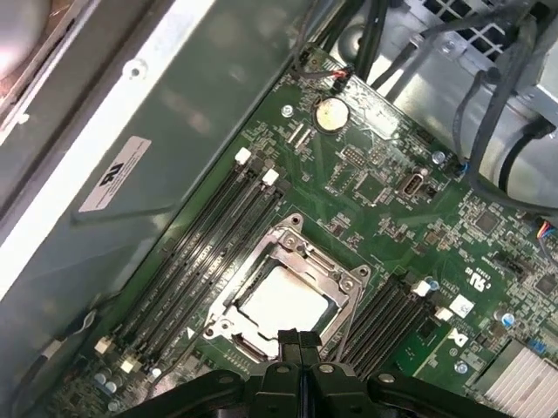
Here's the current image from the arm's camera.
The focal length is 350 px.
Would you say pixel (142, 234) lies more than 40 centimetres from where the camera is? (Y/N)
N.
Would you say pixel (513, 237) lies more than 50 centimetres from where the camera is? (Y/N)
N.
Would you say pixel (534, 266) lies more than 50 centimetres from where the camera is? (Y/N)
N.
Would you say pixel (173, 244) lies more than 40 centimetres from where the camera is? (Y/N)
N.
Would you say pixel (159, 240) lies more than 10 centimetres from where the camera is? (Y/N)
Y.
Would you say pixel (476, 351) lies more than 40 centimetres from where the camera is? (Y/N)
N.
